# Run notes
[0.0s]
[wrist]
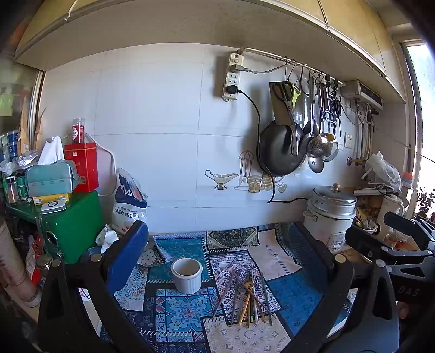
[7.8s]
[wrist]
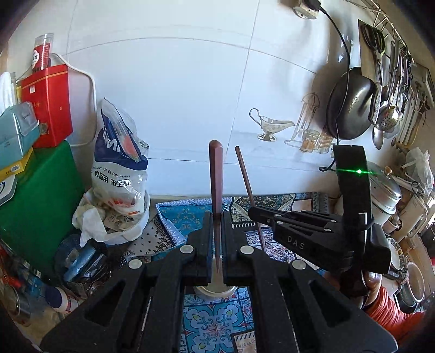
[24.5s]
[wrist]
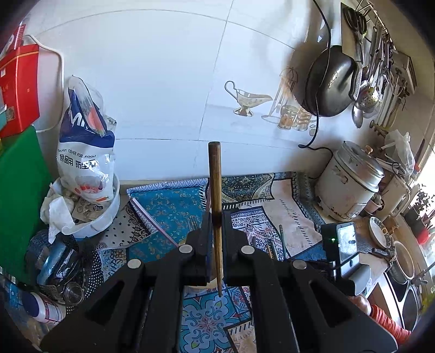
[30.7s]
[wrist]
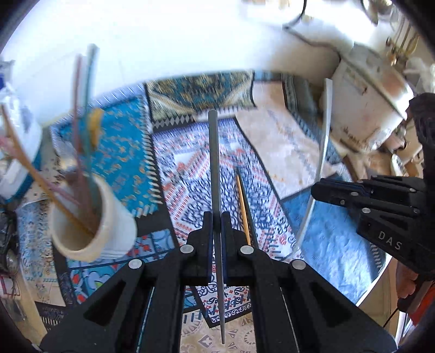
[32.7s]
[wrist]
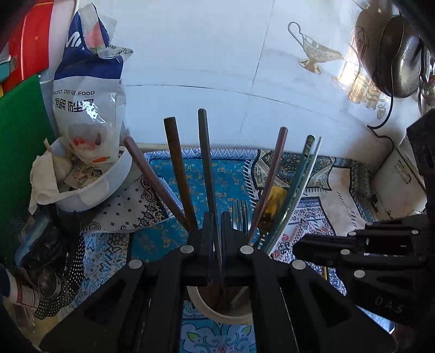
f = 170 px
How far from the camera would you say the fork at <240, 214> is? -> around 11.7 inches
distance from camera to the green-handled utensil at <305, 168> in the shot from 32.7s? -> around 5.1 inches
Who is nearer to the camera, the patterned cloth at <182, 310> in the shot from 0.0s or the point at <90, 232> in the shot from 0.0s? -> the patterned cloth at <182, 310> in the shot from 0.0s
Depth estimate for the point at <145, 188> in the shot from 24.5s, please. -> around 16.2 inches
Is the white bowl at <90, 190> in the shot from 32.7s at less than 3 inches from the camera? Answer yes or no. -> no
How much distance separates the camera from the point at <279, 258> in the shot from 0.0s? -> around 23.7 inches
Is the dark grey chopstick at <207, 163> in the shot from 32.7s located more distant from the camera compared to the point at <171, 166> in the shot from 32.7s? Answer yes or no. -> no
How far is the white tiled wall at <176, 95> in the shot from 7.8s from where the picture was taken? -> around 12.7 inches
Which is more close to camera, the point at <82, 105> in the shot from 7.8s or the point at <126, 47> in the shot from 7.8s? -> the point at <126, 47> in the shot from 7.8s
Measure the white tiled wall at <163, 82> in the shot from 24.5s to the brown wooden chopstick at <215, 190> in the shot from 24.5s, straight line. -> around 11.2 inches
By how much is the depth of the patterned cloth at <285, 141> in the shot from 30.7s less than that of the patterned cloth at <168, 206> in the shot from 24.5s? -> 4.5 inches
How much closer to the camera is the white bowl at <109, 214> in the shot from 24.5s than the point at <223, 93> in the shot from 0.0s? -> 11.9 inches
